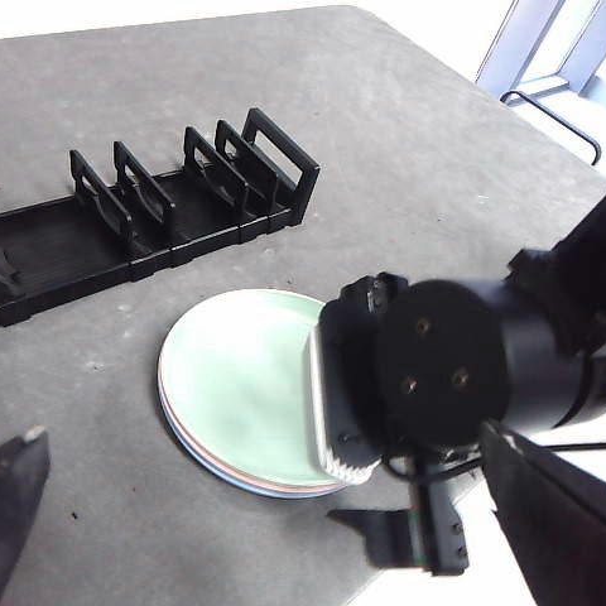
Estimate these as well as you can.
Is the fingertip distance to the green plate at (237, 379) shorter than 70 cm?

Yes.

